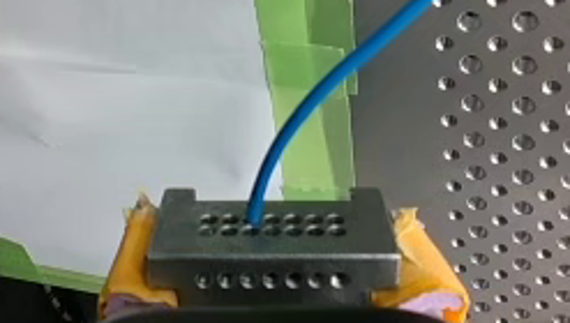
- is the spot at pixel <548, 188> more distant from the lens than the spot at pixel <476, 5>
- Yes
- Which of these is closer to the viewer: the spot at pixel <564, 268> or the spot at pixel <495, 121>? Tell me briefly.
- Closer: the spot at pixel <495, 121>
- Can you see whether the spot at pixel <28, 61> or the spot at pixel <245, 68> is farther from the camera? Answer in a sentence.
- The more distant is the spot at pixel <28, 61>.
